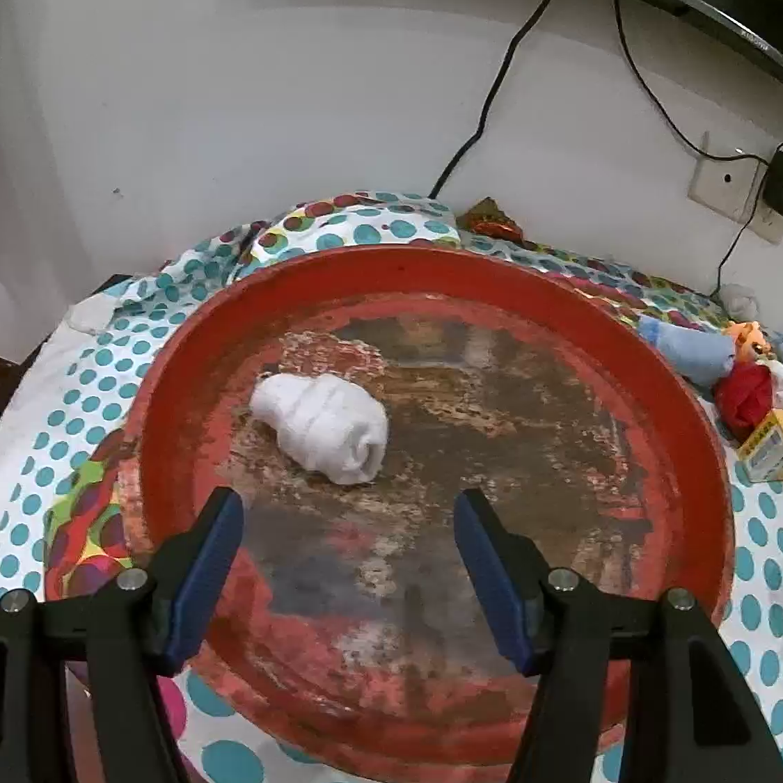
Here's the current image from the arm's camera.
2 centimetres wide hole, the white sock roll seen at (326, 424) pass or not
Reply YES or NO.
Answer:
NO
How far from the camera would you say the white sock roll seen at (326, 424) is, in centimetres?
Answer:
about 18.8 centimetres
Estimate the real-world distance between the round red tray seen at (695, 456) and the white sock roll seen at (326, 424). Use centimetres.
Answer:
about 22.4 centimetres
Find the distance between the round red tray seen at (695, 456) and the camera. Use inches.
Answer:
about 7.6 inches
